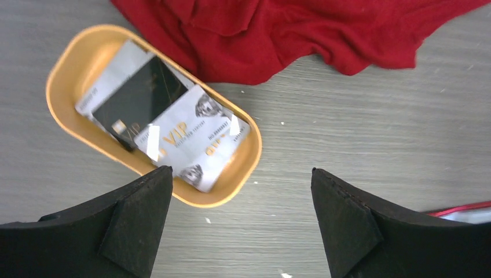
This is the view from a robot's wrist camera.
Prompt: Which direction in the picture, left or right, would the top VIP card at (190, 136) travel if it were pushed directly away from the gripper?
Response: Left

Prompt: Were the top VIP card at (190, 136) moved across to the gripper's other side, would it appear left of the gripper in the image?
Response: No

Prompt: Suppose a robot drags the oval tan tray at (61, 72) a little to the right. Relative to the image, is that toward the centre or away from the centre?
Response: Toward the centre

